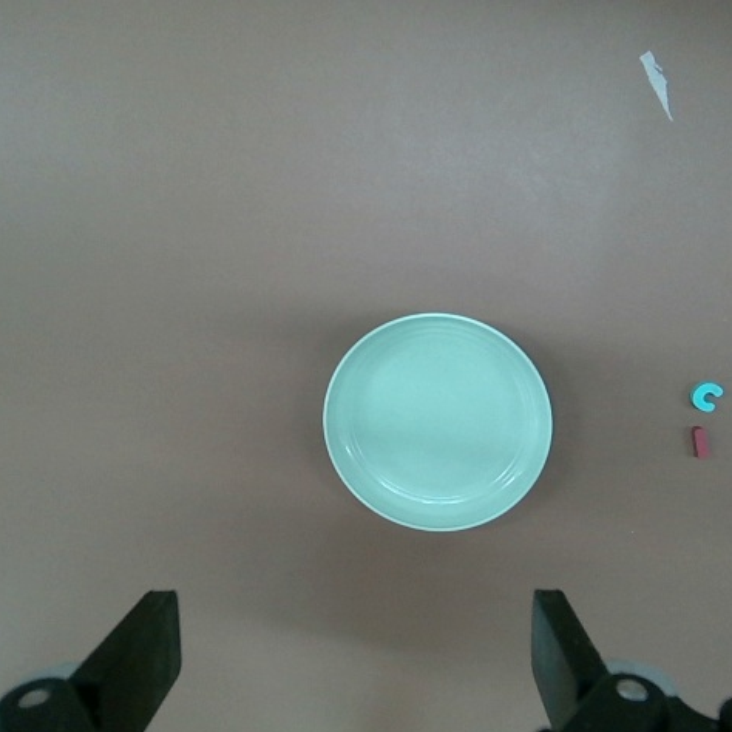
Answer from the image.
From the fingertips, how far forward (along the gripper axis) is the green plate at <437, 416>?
373 mm
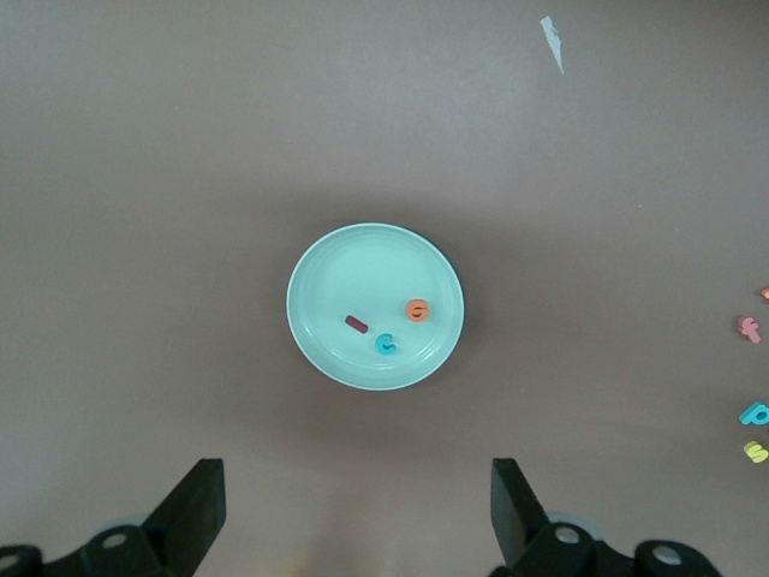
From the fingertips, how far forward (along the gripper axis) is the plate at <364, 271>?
368 mm
